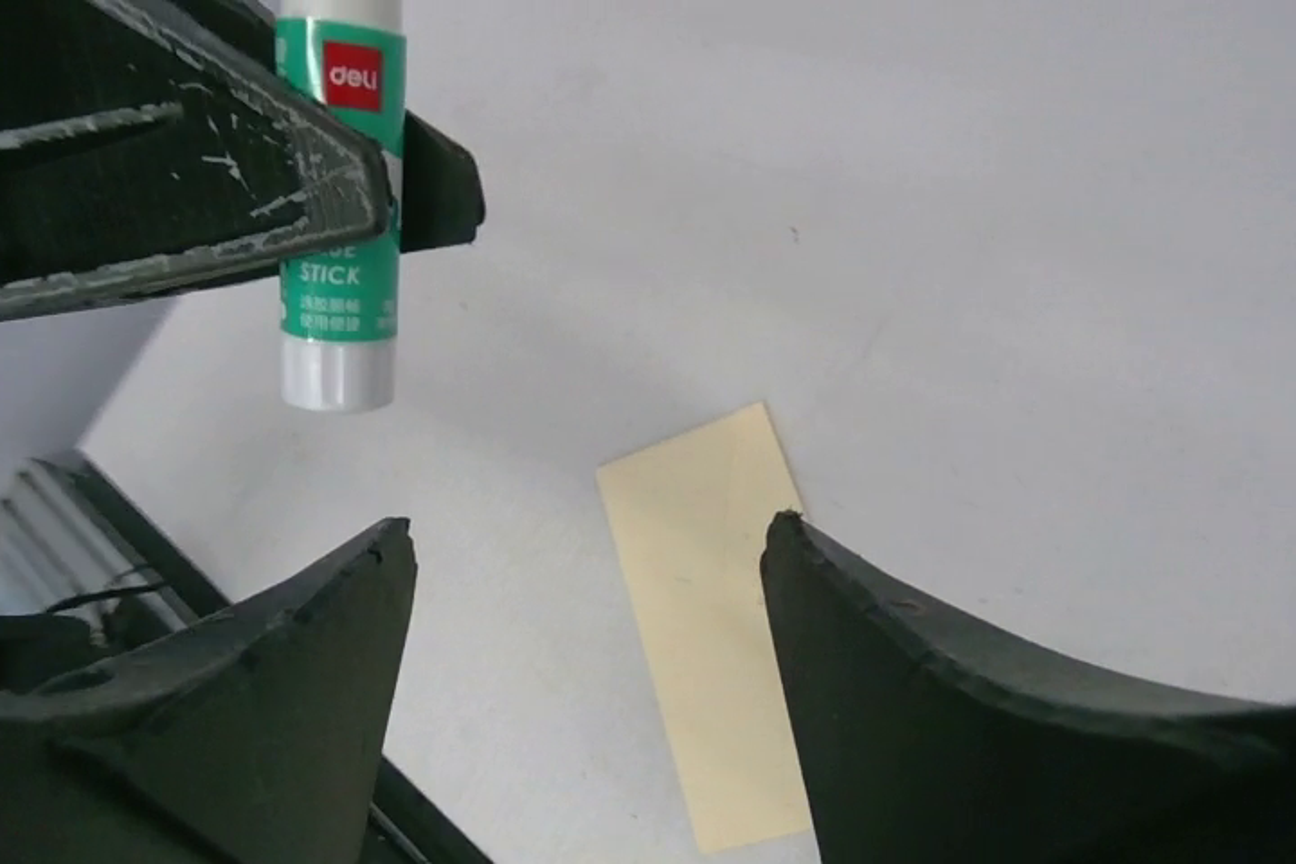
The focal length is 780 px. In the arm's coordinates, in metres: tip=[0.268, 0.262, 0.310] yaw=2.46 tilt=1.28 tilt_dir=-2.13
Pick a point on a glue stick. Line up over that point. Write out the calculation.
Glue stick: at (337, 35)
Where the gripper would land: (812, 663)
Error right in the picture ≈ -0.008 m
Error up in the picture ≈ 0.056 m
Picture right, in the arm's axes = (cos(yaw), sin(yaw)) = (cos(2.46), sin(2.46)) = (-0.777, 0.630)
Picture up, in the arm's axes = (-sin(yaw), cos(yaw)) = (-0.630, -0.777)
Move = error right × picture right + error up × picture up = -0.008 × (-0.777, 0.630) + 0.056 × (-0.630, -0.777) = (-0.029, -0.049) m
New position = tip + move = (0.268, 0.262) + (-0.029, -0.049) = (0.239, 0.213) m
Distance to move = √((-0.029)² + (-0.049)²) = 0.057 m
Already lined up (within 0.02 m)? 0.057 ≥ 0.02, so no
